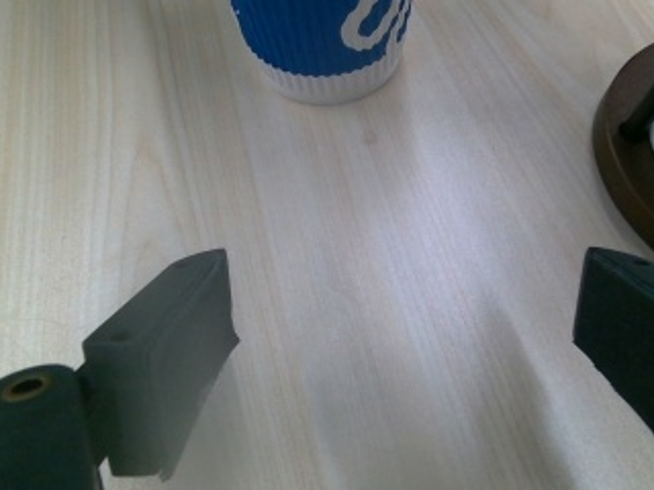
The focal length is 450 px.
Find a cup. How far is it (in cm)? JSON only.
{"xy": [323, 45], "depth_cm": 13.9}
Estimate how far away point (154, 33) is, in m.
0.18
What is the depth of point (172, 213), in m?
0.15
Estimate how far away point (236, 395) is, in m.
0.12
